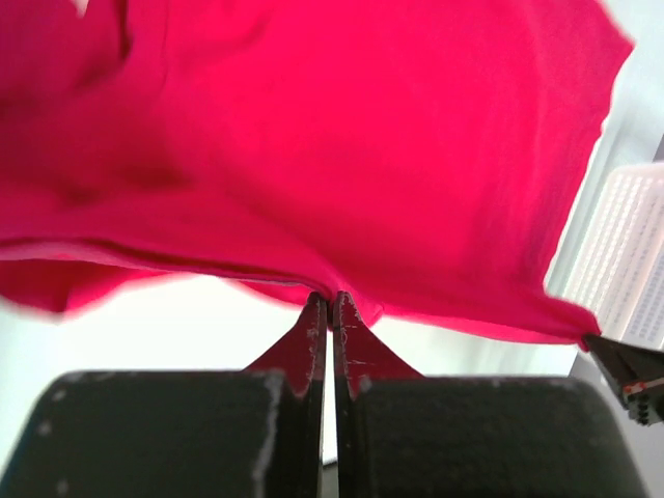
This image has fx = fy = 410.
The point at <400, 100> is how far from the camera, in centimeters?
Answer: 33.9 cm.
The cloth located at <311, 135> is how far from the camera, in centimeters?
Answer: 29.4 cm.
The point at <60, 189> is how far from the camera, in centimeters?
Answer: 20.6 cm.
The point at <629, 313> is how far from the camera, in centimeters?
Answer: 55.3 cm.
The point at <442, 231> is how far from the camera, in centimeters?
Answer: 41.7 cm.
The point at <512, 95> is how far from the camera, in centimeters?
Answer: 42.0 cm.
In this photo, does the point at <305, 310> lie less than 30 cm from the point the shot was taken from? (yes/no)
Answer: Yes.
